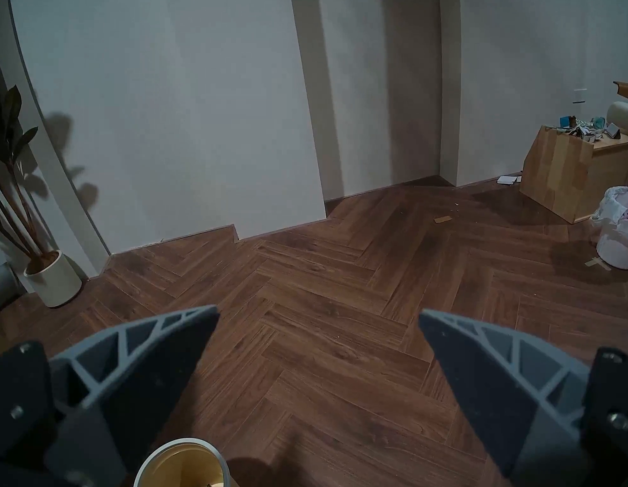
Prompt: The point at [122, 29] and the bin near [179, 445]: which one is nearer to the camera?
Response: bin near [179, 445]

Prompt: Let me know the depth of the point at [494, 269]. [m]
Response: 1.162

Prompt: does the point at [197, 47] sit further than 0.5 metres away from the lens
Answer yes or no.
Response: yes

